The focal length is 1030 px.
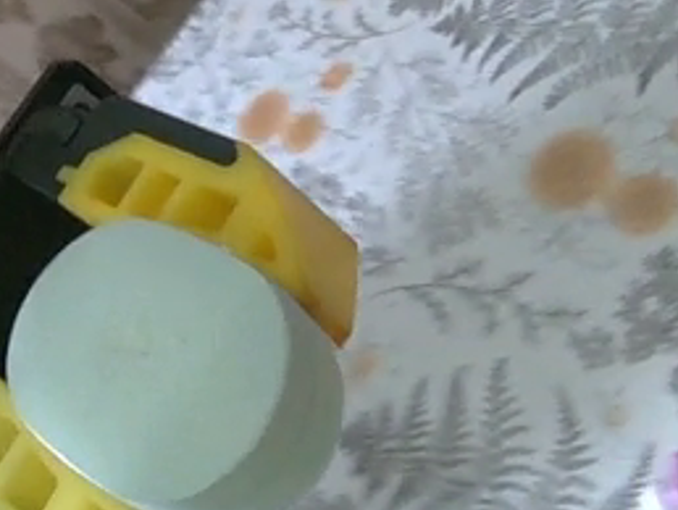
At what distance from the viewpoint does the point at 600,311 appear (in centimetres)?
44.0

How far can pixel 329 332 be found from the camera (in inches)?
7.06

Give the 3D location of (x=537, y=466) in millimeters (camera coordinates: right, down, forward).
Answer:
(76, 81, 428)

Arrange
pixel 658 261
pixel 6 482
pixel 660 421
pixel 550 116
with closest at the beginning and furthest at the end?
pixel 6 482 < pixel 660 421 < pixel 658 261 < pixel 550 116

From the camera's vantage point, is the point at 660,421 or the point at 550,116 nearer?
the point at 660,421

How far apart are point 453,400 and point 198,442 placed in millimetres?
318

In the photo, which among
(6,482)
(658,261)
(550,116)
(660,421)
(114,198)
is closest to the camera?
(6,482)

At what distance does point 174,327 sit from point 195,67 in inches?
22.20

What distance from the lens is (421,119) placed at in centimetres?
54.8

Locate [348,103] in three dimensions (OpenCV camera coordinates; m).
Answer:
(0.005, -0.087, 0.588)

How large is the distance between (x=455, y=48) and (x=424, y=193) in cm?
8.9

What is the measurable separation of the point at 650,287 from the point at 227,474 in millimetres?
315

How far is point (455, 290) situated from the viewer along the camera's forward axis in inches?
19.19

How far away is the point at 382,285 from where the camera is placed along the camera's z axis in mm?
515

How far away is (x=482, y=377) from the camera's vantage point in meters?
0.460

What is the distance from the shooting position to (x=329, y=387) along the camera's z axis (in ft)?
0.525

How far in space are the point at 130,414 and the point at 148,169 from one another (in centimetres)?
5.4

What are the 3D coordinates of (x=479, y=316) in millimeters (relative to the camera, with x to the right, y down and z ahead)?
(61, 26, 474)

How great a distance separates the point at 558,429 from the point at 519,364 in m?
0.034

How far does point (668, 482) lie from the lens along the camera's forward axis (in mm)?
386

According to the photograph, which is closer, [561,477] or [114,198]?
[114,198]

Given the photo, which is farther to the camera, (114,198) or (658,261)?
(658,261)

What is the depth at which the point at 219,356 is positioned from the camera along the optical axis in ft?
0.515
